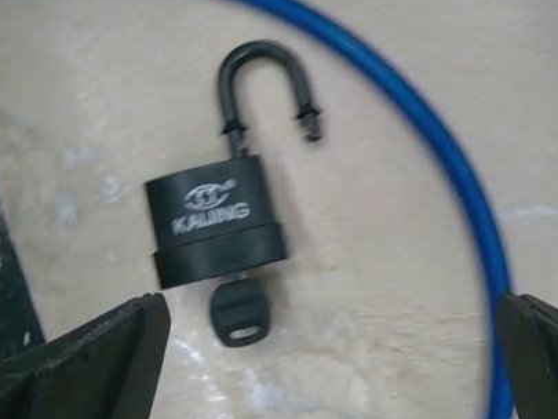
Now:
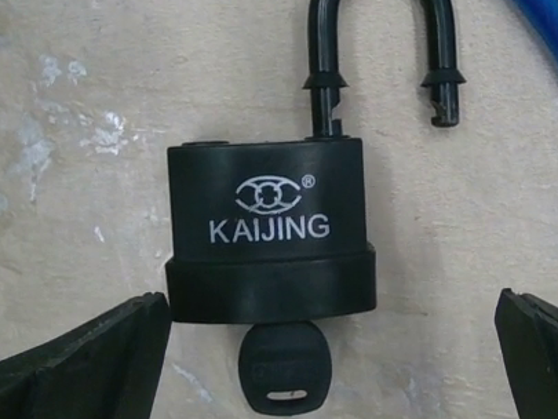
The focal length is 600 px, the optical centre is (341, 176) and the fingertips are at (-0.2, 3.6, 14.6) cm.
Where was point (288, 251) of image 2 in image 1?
[224, 229]
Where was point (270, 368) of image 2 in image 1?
[230, 314]
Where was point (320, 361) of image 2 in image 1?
[261, 303]
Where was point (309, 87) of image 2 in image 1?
[225, 132]
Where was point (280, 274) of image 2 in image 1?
[221, 244]
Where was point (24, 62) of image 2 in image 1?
[53, 156]
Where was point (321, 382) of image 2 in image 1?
[265, 317]
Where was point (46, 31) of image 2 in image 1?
[64, 134]
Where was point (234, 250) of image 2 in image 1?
[190, 235]
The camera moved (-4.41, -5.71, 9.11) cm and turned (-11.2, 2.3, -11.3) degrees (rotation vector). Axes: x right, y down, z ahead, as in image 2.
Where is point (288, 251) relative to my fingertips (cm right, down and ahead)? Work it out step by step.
In image 1: (224, 229)
Lens distortion: small
Corrected for the turn = (224, 229) rotated by (11.2, -2.3, 11.3) degrees = (202, 85)
Disparity in y = 85 − 251 = -166 px
Pixels from centre = 85 − 176 = -91 px
Depth = (focal length × move down − pixels from centre × move ahead) ÷ disparity = (600 × (-5.71) − (-91) × 9.11) ÷ (-166) = (-3426 − (-829.01)) ÷ (-166) = -2596.99 ÷ (-166) = 15.6 cm
Right of the camera = (x − centre x) × depth ÷ focal length = (288 − 341) × 15.6 ÷ 600 = -1.4 cm
Down from the camera = (y − centre y) × depth ÷ focal length = (251 − 176) × 15.6 ÷ 600 = 1.9 cm
Offset = (right, down, depth) − fingertips = (-1.4, 1.9, 15.6) − (-0.2, 3.6, 14.6) = (-1.2, -1.7, 1.0) cm
Between the fingers? no
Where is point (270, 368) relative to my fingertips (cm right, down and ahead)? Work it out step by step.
In image 1: (230, 314)
Lens distortion: small
Corrected for the turn = (230, 314) rotated by (11.2, -2.3, 11.3) degrees = (194, 170)
Disparity in y = 170 − 368 = -198 px
Pixels from centre = 170 − 176 = -6 px
Depth = (focal length × move down − pixels from centre × move ahead) ÷ disparity = (600 × (-5.71) − (-6) × 9.11) ÷ (-198) = (-3426 − (-54.66)) ÷ (-198) = -3371.34 ÷ (-198) = 17.0 cm
Right of the camera = (x − centre x) × depth ÷ focal length = (270 − 341) × 17.0 ÷ 600 = -2.0 cm
Down from the camera = (y − centre y) × depth ÷ focal length = (368 − 176) × 17.0 ÷ 600 = 5.4 cm
Offset = (right, down, depth) − fingertips = (-2.0, 5.4, 17.0) − (-0.2, 3.6, 14.6) = (-1.8, 1.8, 2.4) cm
Between the fingers? no
